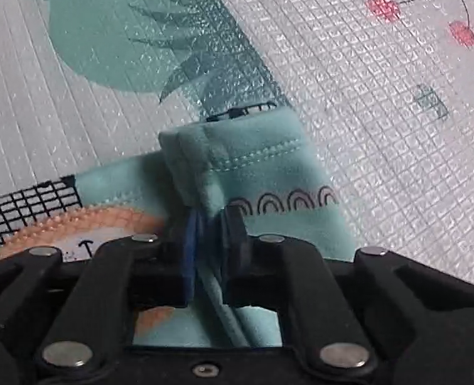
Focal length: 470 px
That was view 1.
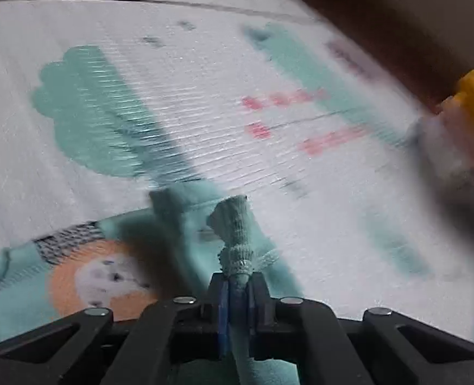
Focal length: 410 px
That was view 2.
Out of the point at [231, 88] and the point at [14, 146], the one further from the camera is the point at [231, 88].
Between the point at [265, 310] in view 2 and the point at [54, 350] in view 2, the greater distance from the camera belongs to the point at [265, 310] in view 2.
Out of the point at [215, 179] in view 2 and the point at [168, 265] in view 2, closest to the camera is the point at [168, 265] in view 2.
